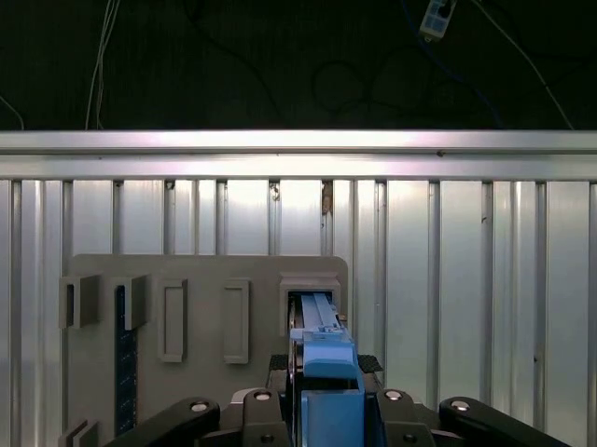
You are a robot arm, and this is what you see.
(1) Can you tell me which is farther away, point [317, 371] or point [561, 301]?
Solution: point [561, 301]
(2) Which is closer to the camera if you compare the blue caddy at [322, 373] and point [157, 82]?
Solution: the blue caddy at [322, 373]
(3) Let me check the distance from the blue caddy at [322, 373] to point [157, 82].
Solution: 1.189 metres
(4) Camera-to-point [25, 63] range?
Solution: 1.136 metres
